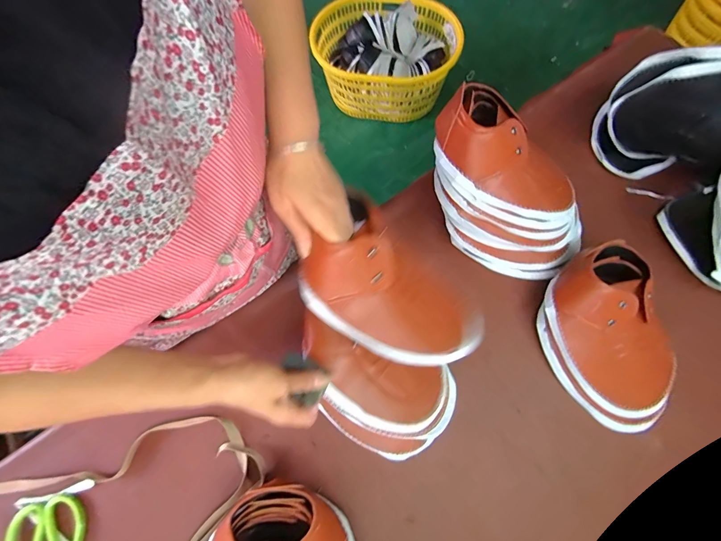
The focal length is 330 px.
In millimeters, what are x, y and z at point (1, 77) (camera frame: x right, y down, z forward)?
(-138, -74, 127)

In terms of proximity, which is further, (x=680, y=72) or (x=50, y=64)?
(x=680, y=72)

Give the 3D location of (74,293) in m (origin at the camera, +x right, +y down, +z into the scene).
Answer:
(-0.166, 0.013, 0.192)

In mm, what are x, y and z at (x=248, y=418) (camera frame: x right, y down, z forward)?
(-174, 230, 515)

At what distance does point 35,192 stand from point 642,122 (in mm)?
780

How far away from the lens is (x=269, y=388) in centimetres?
37.0

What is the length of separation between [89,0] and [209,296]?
0.958ft

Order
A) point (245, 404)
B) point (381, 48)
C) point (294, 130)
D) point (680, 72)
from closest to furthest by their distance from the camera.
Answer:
point (294, 130) < point (245, 404) < point (680, 72) < point (381, 48)

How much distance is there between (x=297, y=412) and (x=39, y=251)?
0.316 meters

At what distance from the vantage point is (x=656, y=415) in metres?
0.500

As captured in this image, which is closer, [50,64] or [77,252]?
[50,64]

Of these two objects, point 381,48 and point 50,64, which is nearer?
point 50,64

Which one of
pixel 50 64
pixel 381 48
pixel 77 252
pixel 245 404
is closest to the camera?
pixel 50 64

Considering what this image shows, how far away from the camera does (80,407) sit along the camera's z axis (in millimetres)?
302

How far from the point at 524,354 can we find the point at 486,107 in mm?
398

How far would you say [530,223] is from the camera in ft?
1.643

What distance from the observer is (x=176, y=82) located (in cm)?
18.1

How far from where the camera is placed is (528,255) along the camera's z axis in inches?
21.31

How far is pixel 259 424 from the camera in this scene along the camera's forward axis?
1.681ft

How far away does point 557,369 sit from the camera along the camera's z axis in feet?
1.730

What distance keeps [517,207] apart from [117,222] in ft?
1.556

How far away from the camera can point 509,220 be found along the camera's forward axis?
0.496 meters

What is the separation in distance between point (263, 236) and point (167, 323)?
147 mm
